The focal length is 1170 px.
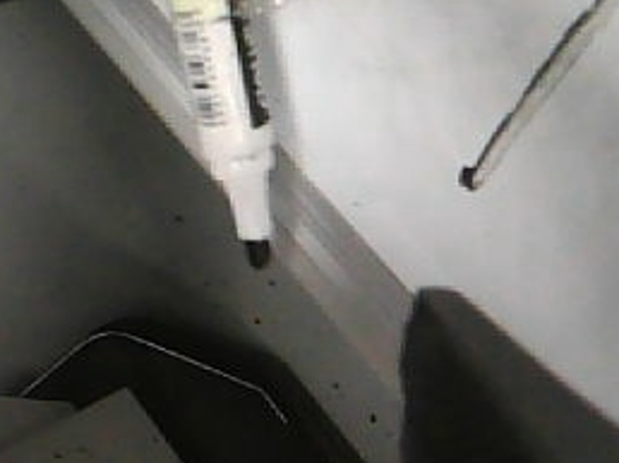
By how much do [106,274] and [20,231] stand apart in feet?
0.372

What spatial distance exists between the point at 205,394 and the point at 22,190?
0.336 metres

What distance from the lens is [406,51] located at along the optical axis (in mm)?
226

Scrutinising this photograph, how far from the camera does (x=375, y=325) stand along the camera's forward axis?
0.255 metres

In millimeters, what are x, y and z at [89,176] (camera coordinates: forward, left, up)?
(1269, 238, 58)

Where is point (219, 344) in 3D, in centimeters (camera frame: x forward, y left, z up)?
(120.7, 9.1, -11.3)

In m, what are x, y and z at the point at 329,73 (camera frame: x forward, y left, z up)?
(0.241, -0.004, 0.032)

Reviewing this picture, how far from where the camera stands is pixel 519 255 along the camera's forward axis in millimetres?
230

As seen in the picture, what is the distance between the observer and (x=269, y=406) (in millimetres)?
1123

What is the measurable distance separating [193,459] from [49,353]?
0.891 feet

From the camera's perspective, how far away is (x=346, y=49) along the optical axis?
0.236m

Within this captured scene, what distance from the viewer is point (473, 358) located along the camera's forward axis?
102 millimetres

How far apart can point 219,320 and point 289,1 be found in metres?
0.999

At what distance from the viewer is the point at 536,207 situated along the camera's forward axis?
0.730 feet

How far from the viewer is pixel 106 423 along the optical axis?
3.166ft

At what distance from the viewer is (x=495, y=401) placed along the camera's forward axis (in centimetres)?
9.6
